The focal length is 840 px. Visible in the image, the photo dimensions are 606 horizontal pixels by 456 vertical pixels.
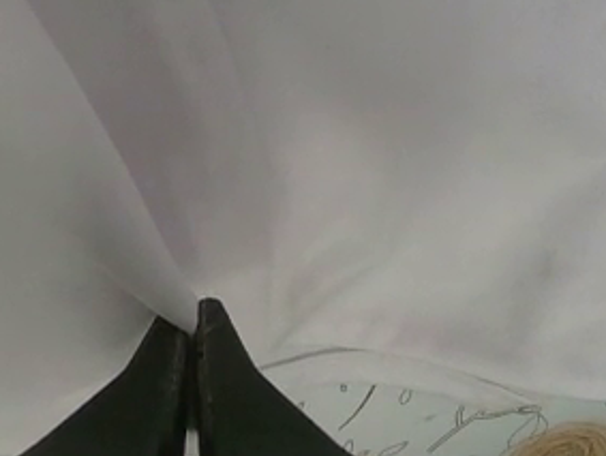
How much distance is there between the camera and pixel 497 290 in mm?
224

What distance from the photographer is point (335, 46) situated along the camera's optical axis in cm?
17.5

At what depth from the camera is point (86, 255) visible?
0.618ft

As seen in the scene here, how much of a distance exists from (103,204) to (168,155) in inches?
0.70

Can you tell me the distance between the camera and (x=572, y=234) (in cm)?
22.0

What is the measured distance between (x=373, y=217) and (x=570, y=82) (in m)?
0.053

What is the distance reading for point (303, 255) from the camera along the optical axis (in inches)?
8.15

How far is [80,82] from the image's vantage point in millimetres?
167

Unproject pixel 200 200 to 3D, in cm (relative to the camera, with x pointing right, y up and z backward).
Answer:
(-2.4, 0.6, -19.2)

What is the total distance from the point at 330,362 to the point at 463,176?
0.215 ft

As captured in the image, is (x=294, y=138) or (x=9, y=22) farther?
(x=294, y=138)

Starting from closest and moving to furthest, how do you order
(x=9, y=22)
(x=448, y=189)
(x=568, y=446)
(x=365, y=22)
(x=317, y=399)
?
(x=9, y=22) → (x=365, y=22) → (x=448, y=189) → (x=317, y=399) → (x=568, y=446)

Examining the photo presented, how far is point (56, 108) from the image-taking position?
16.5 cm

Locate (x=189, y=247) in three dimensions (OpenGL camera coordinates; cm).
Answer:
(-2.7, -0.4, -19.8)

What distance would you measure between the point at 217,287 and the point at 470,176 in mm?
66

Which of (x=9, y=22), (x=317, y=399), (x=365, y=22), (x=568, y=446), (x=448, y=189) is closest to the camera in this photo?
(x=9, y=22)

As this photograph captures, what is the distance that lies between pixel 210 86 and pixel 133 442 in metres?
0.109

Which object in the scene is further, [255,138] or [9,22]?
[255,138]

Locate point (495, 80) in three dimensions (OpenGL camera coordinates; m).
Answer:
(0.041, 0.032, -0.188)

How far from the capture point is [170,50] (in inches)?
6.60

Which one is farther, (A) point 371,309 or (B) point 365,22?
(A) point 371,309

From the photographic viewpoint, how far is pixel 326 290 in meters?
0.215

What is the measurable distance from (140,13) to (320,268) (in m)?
0.080
